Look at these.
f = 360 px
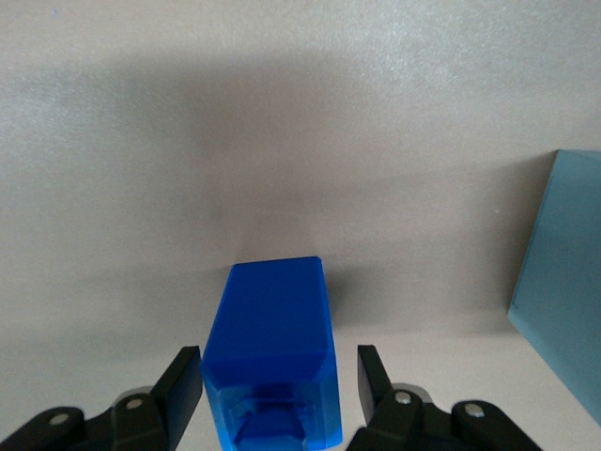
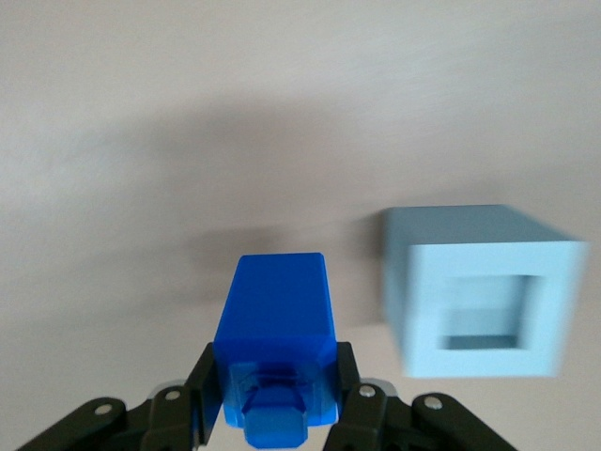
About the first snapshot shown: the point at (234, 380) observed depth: 116 millimetres
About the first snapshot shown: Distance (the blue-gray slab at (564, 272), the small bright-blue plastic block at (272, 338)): 125 millimetres
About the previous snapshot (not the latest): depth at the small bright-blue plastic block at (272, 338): 127 millimetres
